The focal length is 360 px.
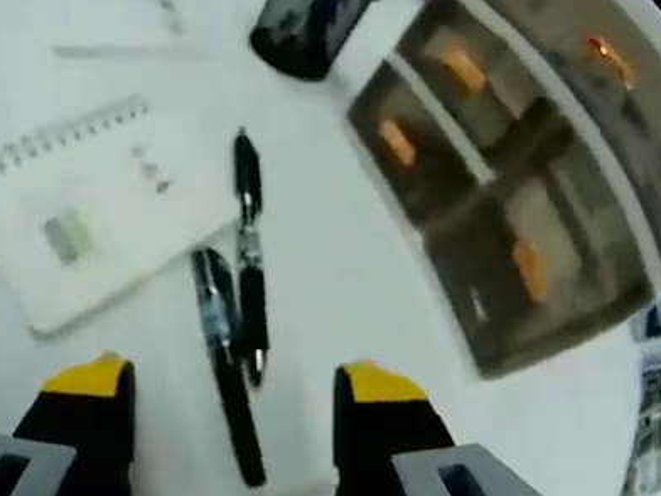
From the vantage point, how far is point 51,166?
12.1 cm

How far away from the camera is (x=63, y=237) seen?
114 millimetres

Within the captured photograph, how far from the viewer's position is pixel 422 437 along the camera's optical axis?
3.12 inches

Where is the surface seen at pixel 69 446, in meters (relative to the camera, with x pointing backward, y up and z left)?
(-0.054, -0.047, 0.052)

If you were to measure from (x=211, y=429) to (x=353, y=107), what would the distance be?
239mm

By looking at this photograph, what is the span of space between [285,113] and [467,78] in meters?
0.133

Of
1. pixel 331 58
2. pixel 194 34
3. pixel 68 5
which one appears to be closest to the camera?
pixel 68 5

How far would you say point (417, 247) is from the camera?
249mm

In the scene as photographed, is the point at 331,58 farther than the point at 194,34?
Yes

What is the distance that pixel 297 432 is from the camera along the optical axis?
0.149 meters

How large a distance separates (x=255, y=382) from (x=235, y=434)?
2.5 cm

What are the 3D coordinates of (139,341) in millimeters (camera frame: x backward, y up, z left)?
(-128, -41, 75)

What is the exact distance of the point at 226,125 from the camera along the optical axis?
0.208 meters

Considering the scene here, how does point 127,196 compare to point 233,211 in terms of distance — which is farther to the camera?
point 233,211

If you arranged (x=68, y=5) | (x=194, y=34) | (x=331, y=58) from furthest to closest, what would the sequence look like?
(x=331, y=58) → (x=194, y=34) → (x=68, y=5)

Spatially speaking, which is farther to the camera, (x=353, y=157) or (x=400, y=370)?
(x=353, y=157)

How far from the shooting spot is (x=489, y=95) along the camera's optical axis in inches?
7.24

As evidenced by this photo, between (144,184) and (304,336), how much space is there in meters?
0.107

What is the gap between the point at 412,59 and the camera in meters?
0.215

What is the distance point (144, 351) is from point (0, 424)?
7.0 centimetres

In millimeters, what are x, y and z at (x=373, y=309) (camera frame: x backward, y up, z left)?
(-206, -36, -26)

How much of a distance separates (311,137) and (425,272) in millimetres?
126

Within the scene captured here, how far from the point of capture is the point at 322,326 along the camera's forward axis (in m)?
0.182
